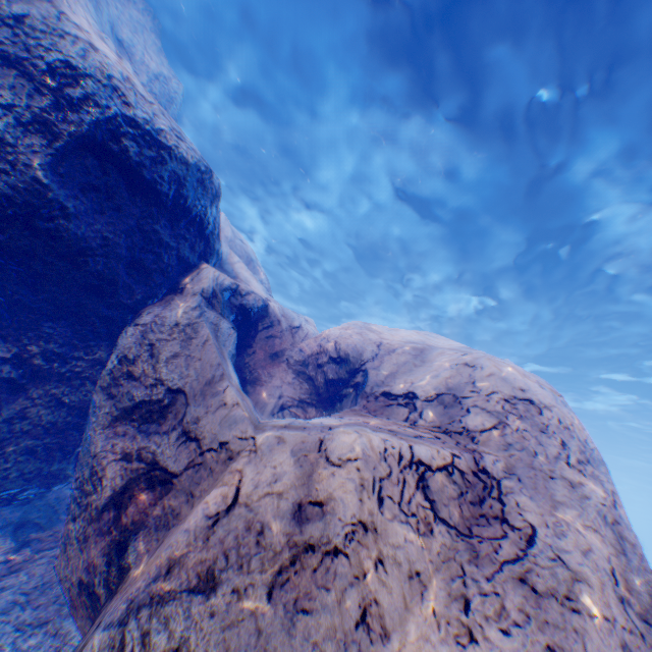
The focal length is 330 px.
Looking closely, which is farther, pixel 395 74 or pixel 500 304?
pixel 500 304

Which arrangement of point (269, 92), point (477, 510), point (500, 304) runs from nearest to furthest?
point (477, 510)
point (269, 92)
point (500, 304)

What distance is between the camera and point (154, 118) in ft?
12.6

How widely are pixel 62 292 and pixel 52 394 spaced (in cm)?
132

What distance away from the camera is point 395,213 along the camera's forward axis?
1245cm

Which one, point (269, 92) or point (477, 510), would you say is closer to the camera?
point (477, 510)

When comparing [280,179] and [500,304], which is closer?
[280,179]

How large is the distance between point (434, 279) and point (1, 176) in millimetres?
14914

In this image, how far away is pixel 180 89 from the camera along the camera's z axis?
28.2ft

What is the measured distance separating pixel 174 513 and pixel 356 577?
1769mm

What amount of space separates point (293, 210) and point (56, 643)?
45.3 feet

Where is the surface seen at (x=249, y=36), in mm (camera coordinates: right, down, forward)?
(-2002, -7543, 8484)

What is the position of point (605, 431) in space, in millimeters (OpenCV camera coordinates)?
(23014, 8677, 26828)

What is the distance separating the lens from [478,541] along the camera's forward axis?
266 cm

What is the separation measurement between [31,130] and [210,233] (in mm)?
2111

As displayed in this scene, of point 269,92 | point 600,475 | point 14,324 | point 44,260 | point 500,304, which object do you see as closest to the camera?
point 600,475

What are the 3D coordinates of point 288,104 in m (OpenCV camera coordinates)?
(-1.12, -6.69, 9.84)

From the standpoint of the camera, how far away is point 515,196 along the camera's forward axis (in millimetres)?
10117

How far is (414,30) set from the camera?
285 inches

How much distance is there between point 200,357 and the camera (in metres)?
3.89

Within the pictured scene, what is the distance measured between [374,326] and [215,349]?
3.54 m

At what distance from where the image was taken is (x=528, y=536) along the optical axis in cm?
262

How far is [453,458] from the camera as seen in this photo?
3.11 m
